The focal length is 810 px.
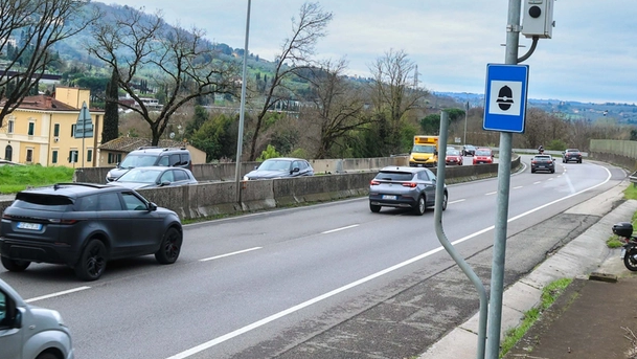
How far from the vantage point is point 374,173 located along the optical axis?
1398 inches

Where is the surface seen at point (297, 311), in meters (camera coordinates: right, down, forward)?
(-0.33, 1.99, 12.33)

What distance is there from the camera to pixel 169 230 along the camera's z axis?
51.6 feet

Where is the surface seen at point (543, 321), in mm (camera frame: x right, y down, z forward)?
(3137, 1996, 11776)

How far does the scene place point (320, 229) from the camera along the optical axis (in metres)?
23.1

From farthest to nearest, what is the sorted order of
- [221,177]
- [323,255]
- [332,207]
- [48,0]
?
[48,0], [221,177], [332,207], [323,255]

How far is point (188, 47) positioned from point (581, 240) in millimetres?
40596

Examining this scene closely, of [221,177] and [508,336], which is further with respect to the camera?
[221,177]

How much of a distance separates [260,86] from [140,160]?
47049 mm

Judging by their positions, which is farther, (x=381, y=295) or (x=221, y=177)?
(x=221, y=177)

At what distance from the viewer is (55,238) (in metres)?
13.1

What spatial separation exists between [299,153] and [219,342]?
61793 millimetres

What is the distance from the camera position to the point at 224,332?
10698 mm

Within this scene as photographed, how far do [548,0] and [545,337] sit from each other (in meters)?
5.79

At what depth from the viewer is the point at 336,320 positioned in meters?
12.0

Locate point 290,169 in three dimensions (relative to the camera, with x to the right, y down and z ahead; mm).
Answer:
(-1249, -456, 34774)

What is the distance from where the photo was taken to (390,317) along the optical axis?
12.5 meters

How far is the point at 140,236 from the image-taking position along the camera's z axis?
14933mm

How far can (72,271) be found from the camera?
1403cm

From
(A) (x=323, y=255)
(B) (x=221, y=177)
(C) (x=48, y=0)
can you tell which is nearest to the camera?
(A) (x=323, y=255)

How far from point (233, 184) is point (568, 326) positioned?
638 inches

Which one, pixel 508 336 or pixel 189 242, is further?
pixel 189 242

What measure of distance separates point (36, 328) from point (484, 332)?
3.94 metres
